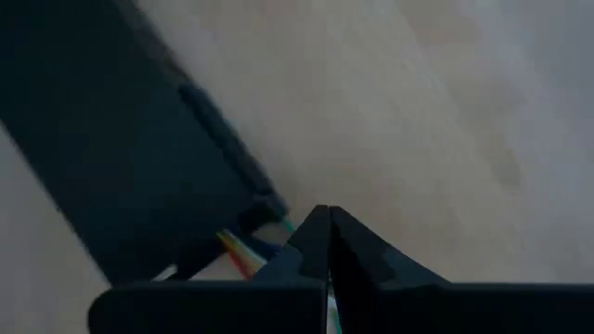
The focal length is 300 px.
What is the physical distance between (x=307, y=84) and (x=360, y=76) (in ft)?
0.084

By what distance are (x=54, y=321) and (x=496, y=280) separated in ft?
0.641

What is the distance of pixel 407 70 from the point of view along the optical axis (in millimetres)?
144

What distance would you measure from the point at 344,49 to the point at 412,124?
49 mm

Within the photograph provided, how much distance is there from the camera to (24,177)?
0.139 metres

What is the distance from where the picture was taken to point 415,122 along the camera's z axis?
0.461 ft

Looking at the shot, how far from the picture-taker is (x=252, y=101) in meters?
0.142

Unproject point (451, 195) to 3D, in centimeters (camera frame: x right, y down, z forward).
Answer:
(7.0, 1.2, 13.6)

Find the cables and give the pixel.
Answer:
[236,250]

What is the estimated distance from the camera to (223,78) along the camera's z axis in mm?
144

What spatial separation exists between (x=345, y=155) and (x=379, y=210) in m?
0.029

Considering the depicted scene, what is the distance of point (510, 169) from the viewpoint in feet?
0.451

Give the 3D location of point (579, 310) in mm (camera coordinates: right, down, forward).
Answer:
(33, 17, 35)

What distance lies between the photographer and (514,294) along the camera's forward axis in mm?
35

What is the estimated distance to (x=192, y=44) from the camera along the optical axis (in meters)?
0.146
